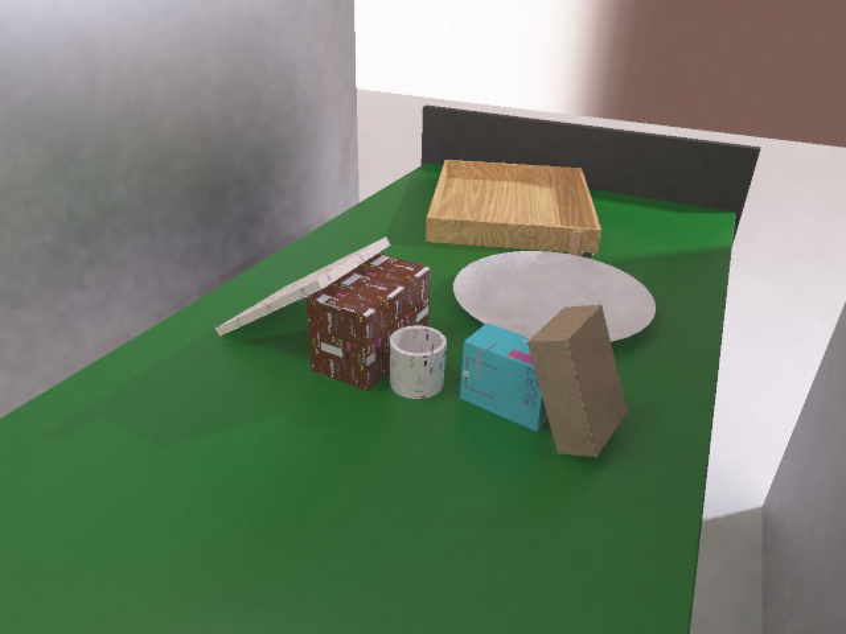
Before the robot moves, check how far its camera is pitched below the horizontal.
Roughly 30°
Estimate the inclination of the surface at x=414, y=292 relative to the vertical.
Roughly 0°
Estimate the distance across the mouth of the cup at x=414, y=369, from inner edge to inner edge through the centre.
Roughly 5 centimetres
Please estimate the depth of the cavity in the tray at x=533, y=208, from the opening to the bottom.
Roughly 3 centimetres
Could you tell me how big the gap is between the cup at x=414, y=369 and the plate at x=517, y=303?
Roughly 9 centimetres
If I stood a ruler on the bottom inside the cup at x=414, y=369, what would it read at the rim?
Roughly 5 centimetres
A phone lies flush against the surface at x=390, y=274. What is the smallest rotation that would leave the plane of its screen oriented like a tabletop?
Roughly 0°
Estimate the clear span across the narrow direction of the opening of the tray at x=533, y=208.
Roughly 25 centimetres
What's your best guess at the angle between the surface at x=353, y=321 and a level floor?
Roughly 90°
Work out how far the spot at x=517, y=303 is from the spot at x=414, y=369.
Roughly 25 centimetres
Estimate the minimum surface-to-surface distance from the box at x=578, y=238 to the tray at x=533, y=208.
Roughly 3 centimetres
